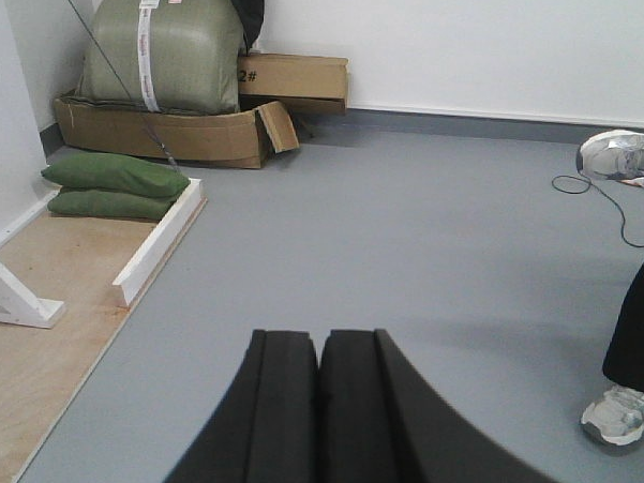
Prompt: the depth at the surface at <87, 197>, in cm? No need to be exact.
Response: Roughly 185cm.

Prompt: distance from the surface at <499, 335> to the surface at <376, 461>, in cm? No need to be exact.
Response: Roughly 145cm.

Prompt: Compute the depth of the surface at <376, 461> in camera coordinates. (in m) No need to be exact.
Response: Roughly 0.10m.

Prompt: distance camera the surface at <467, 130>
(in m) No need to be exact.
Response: Roughly 2.62m.

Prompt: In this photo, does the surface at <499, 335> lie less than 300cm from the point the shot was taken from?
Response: Yep.

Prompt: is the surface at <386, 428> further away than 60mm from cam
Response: Yep.

